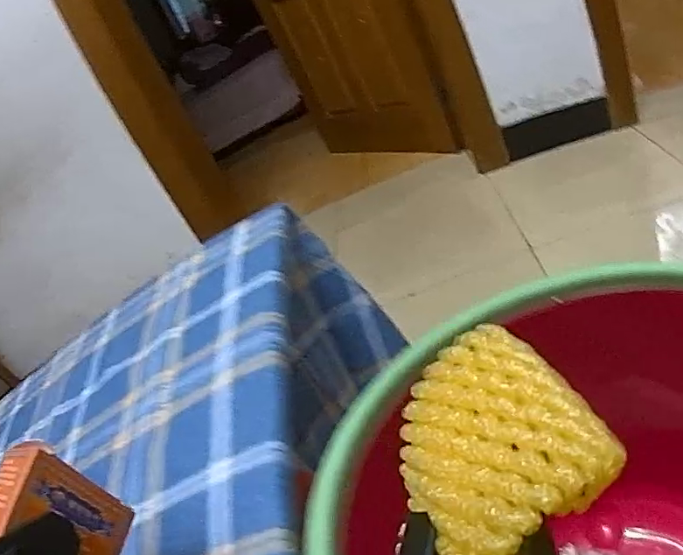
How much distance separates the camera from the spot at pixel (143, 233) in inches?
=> 67.0 in, roughly.
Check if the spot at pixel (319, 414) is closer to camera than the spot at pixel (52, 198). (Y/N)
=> Y
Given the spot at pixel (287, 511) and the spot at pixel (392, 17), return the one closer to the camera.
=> The closer one is the spot at pixel (287, 511).
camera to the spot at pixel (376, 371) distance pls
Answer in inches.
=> It's roughly 19.5 in from the lens.
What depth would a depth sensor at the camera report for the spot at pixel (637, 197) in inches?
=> Roughly 46.7 in from the viewpoint.
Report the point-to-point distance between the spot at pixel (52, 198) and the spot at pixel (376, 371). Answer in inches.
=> Around 60.8 in, point to point.
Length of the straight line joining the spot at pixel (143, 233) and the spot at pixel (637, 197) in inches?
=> They're about 57.7 in apart.
